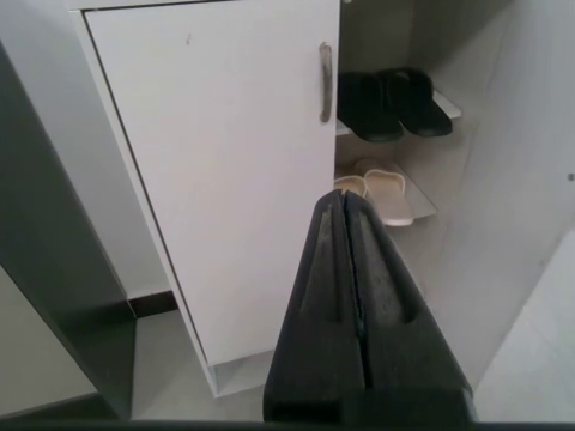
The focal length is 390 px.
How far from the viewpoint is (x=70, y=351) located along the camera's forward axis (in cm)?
57.0

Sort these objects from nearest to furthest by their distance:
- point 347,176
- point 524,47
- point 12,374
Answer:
1. point 524,47
2. point 12,374
3. point 347,176

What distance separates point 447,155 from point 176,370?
0.65 m

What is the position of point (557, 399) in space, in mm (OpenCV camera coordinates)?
(517, 352, 712)

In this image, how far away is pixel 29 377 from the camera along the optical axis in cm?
57.8

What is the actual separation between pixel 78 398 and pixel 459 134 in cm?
72.0

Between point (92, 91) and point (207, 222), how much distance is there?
284 mm

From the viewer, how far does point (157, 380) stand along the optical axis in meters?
0.78

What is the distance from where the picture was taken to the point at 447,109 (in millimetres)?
556

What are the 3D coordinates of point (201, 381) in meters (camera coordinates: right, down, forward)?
(-0.167, 0.326, 0.776)

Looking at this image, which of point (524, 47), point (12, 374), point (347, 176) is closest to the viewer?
point (524, 47)

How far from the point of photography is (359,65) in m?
0.67

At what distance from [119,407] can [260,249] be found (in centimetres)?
41.1

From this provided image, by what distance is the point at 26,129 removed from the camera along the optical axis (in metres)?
0.55

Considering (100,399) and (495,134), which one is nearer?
(495,134)

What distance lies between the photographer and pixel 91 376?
0.61 m

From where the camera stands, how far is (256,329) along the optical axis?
65.4cm

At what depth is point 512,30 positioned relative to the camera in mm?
455

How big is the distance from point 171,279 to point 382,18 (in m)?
0.52

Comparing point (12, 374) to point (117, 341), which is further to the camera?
point (117, 341)

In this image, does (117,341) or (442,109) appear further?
(117,341)

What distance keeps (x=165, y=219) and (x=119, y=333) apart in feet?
1.33

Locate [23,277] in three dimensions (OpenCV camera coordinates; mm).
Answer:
(-310, 73, 479)
